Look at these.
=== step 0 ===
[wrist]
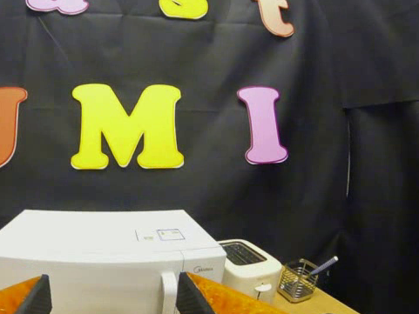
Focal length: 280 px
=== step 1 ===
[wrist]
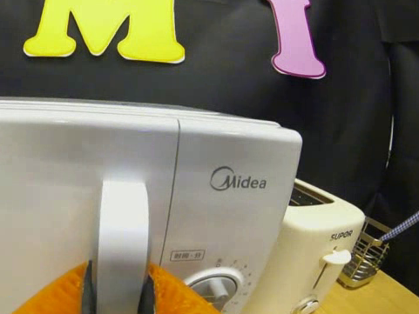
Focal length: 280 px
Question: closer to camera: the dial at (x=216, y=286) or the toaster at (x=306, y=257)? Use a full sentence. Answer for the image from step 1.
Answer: Of the dial at (x=216, y=286) and the toaster at (x=306, y=257), the one in front from the camera's view is the dial.

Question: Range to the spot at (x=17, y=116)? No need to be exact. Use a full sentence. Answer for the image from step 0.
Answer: From the lens, the spot at (x=17, y=116) is about 27 inches away.

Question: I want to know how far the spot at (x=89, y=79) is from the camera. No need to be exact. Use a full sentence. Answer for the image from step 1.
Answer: From the lens, the spot at (x=89, y=79) is about 20 inches away.

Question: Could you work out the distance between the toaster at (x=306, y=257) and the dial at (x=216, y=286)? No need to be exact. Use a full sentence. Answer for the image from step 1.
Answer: The toaster at (x=306, y=257) and the dial at (x=216, y=286) sit about 5 inches from each other.

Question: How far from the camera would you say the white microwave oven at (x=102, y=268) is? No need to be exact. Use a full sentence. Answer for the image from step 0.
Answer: The distance from the camera to the white microwave oven at (x=102, y=268) comes out to 14 inches.

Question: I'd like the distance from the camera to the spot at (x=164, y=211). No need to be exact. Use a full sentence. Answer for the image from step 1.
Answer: Looking through the camera, the spot at (x=164, y=211) is about 5 inches away.

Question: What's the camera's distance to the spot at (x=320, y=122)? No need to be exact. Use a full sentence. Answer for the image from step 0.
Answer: In camera coordinates, the spot at (x=320, y=122) has a depth of 41 inches.

